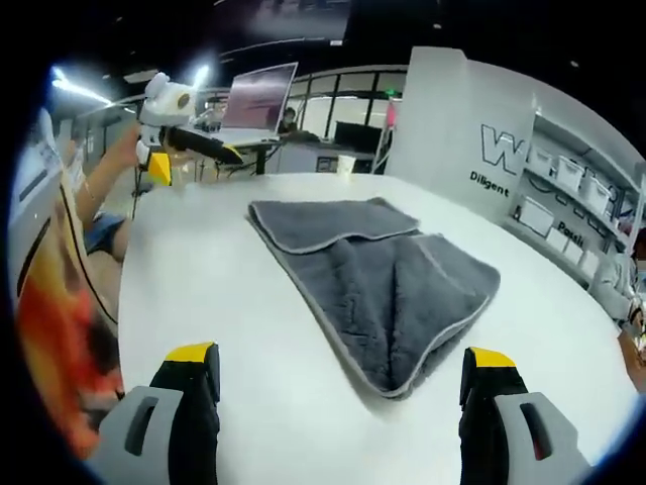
Let me know whether the towel at pixel 384,284 is farther from the camera than 0.6 meters. (yes/no) no
Measure how much further back pixel 441,125 is relative to pixel 428,401. Report lengths in m. approx. 1.94 meters
Is pixel 432,175 nearer the camera than pixel 355,175, or is it the reverse? pixel 355,175
nearer the camera? pixel 440,374 or pixel 298,160 pixel 440,374
